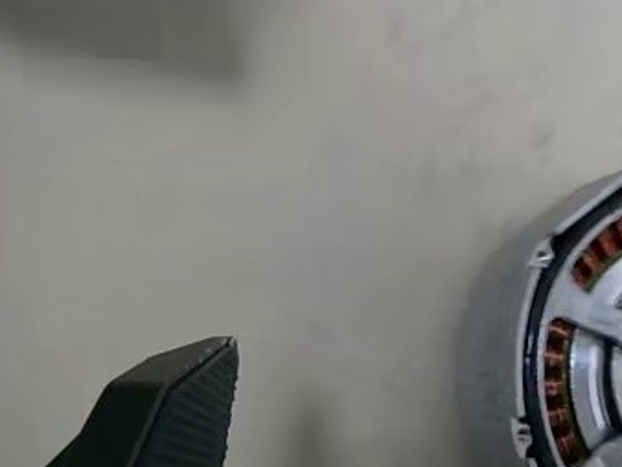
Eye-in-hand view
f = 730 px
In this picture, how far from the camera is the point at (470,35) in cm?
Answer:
About 16.8 centimetres.
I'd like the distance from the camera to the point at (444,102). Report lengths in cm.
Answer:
Maybe 16.3 centimetres.
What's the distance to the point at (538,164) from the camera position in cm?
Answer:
The camera is 16.6 centimetres from the point at (538,164).
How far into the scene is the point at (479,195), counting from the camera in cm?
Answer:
Looks like 16.0 centimetres.
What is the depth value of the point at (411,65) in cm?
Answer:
16.2 centimetres from the camera.
